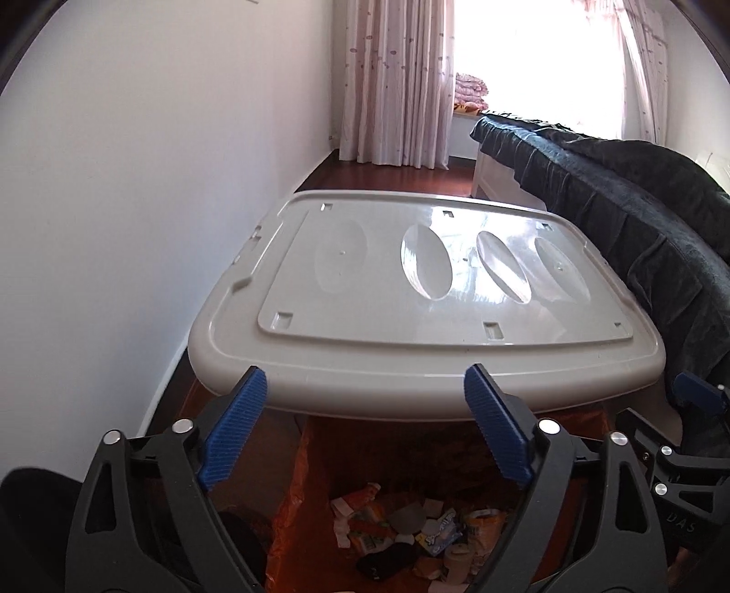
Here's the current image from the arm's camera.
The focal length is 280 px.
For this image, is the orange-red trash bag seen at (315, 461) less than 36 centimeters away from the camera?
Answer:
Yep.
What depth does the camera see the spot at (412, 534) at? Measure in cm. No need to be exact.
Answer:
~33 centimeters.
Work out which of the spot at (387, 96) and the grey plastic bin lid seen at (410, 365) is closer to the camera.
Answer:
The grey plastic bin lid seen at (410, 365).
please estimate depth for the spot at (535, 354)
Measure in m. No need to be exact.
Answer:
~0.25 meters.
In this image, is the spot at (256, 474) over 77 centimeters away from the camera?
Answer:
Nope.
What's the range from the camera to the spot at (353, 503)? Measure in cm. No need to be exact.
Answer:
~35 centimeters.
